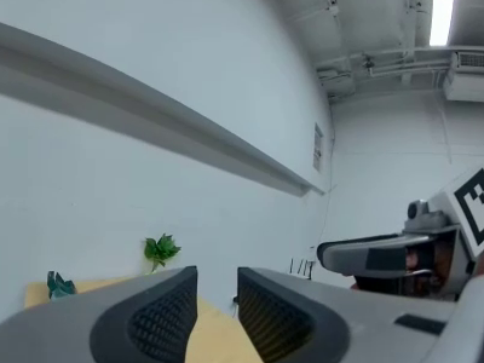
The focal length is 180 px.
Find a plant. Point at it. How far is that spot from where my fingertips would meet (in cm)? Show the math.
Where the fingertips would meet: pixel (235, 261), depth ≈ 11.0 cm
Plant: pixel (157, 252), depth ≈ 78.4 cm
Forward = object depth - fingertip depth = 78.4 - 11.0 = 67.4 cm
Right of the fingertips ≈ -30.7 cm
Down from the fingertips ≈ 29.2 cm
Distance = sqrt(forward^2 + right^2 + down^2) = sqrt(67.4^2 + (-30.7)^2 + 29.2^2) = 79.6 cm
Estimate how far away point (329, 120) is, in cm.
278.0
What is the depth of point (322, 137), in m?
2.418
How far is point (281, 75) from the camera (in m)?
1.412
